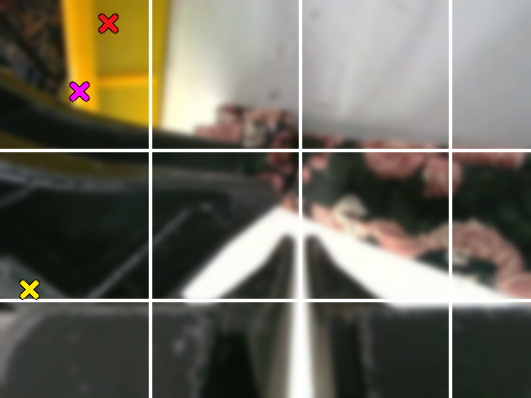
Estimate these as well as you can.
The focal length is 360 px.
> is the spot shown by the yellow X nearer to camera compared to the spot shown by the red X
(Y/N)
Y
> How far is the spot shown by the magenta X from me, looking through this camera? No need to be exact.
0.22 metres
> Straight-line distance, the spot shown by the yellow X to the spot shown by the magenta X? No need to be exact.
0.15 metres
